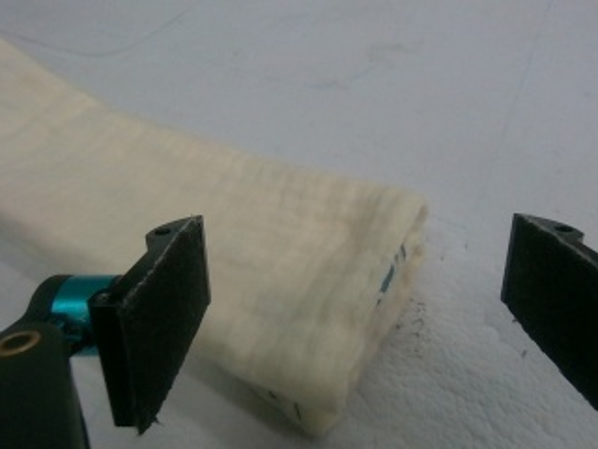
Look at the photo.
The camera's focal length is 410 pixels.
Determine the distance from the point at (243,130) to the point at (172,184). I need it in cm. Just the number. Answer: 5.3
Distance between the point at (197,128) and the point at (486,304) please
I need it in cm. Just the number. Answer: 14.4
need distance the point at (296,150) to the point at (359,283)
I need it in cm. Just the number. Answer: 9.1
